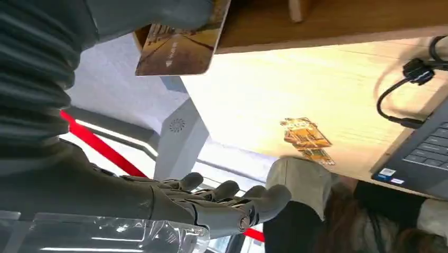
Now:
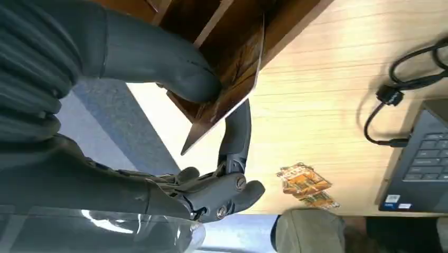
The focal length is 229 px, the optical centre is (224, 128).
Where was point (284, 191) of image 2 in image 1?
[285, 139]
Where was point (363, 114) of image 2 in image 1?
[383, 84]
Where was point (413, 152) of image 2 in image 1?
[423, 136]
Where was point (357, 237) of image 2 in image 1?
[343, 195]
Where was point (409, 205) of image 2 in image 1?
[401, 182]
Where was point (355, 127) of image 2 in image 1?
[370, 96]
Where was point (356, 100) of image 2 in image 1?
[380, 68]
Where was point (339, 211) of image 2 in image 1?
[333, 169]
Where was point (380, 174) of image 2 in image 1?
[383, 147]
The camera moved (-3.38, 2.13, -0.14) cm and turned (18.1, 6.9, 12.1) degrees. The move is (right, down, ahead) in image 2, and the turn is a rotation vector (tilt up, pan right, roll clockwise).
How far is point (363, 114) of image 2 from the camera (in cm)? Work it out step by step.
Same point in image 1: (383, 84)
Lens distortion: small
Without the rotation = (383, 84) rotated by (-18.1, -6.9, -12.1) degrees = (337, 130)
Shift in x = 337 - 363 = -26 px
Pixels from centre = 337 - 224 = 113 px
Depth = (focal length * move right - pixels from centre * move ahead) / shift = (229 * (-3.38) - 113 * (-0.14)) / (-26) = (-774.02 - (-15.82)) / (-26) = -758.2 / (-26) = 29.2 cm
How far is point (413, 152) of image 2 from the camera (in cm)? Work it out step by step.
Same point in image 1: (423, 136)
Lens distortion: small
Without the rotation = (423, 136) rotated by (-18.1, -6.9, -12.1) degrees = (389, 169)
Shift in x = 389 - 413 = -24 px
Pixels from centre = 389 - 224 = 165 px
Depth = (focal length * move right - pixels from centre * move ahead) / shift = (229 * (-3.38) - 165 * (-0.14)) / (-24) = (-774.02 - (-23.1)) / (-24) = -750.92 / (-24) = 31.3 cm
